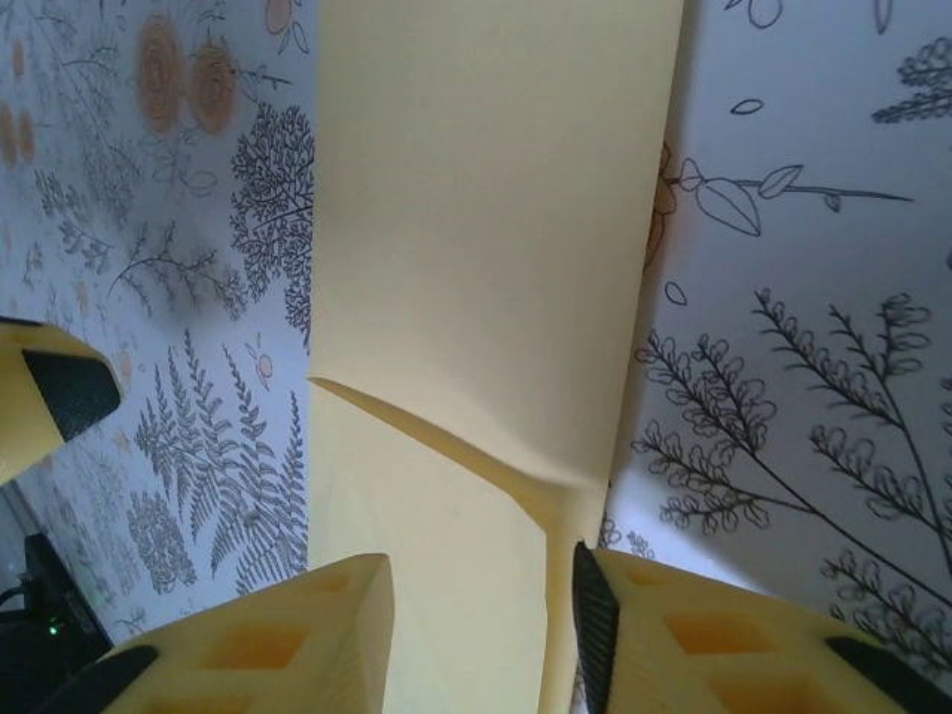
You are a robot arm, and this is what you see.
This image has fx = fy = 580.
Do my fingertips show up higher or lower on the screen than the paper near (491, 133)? The fingertips are lower in the picture.
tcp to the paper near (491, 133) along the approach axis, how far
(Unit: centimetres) Estimated 6 centimetres.
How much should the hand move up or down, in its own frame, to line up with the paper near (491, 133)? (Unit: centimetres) Shift 6 centimetres up.
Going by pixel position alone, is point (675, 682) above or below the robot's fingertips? In the picture, point (675, 682) is below the robot's fingertips.
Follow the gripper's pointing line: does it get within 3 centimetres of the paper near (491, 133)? no
